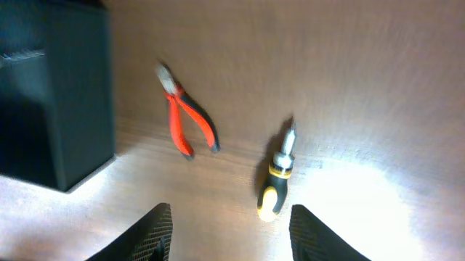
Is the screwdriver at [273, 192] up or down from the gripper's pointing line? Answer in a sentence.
In the tool frame, the vertical direction toward the screwdriver at [273, 192] is down.
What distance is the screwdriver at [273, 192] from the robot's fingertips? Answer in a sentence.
Distance from the claw tips to the screwdriver at [273, 192] is estimated at 17.1 centimeters.
